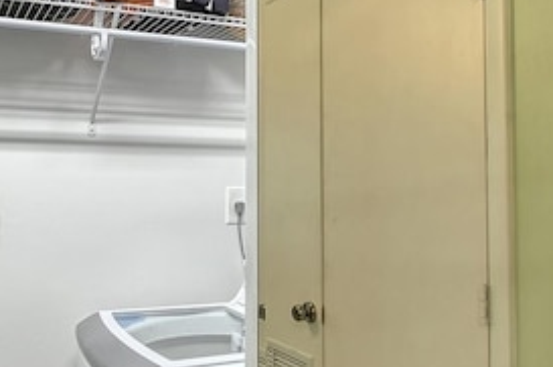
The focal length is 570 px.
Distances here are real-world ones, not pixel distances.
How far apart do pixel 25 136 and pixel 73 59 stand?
0.29 meters

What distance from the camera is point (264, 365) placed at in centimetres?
111

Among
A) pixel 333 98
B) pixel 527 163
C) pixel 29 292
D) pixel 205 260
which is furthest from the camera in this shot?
pixel 205 260

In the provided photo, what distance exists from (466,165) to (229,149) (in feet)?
3.21

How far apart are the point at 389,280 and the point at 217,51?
1.04 m

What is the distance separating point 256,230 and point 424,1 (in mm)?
604

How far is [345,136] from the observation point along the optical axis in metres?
1.34

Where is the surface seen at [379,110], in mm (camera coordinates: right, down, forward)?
(208, -157, 1297)

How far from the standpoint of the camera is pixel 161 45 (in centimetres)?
185

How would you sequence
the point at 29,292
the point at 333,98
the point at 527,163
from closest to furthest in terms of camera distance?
the point at 527,163 → the point at 333,98 → the point at 29,292

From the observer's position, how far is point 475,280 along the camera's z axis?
1177 millimetres

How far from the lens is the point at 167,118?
1.87 m

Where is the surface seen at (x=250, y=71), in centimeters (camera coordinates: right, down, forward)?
(-5, -20, 105)

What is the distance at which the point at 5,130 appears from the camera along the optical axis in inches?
62.3

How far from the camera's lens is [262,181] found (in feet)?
3.53

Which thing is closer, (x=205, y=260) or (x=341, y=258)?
(x=341, y=258)

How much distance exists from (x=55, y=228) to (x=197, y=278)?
53 centimetres

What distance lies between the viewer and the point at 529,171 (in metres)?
1.13

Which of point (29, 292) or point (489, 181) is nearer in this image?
point (489, 181)

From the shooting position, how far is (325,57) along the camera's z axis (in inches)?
53.4

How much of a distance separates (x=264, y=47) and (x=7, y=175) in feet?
3.10

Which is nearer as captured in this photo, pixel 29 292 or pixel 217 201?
pixel 29 292

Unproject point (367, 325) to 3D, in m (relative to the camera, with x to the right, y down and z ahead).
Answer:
(0.19, 0.31, 1.32)
